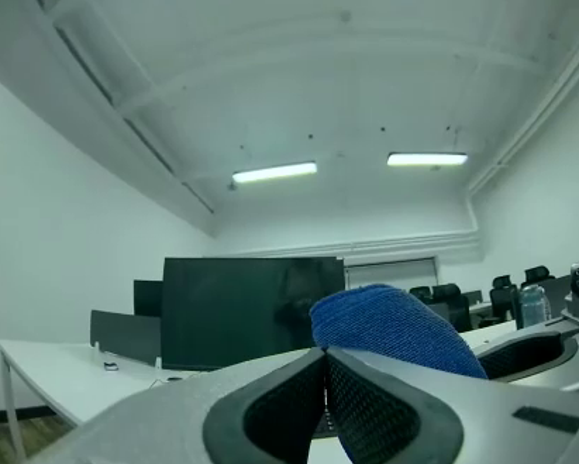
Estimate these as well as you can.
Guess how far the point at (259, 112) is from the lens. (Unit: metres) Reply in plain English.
Close to 2.59 m.
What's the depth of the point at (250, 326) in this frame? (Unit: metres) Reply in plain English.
It's roughly 0.63 m from the lens.
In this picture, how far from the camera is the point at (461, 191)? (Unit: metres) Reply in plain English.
3.28 m from the camera.
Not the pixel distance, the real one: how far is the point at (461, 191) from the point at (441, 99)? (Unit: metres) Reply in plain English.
Best guess: 2.03 m.
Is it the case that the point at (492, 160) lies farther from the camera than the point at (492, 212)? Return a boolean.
false
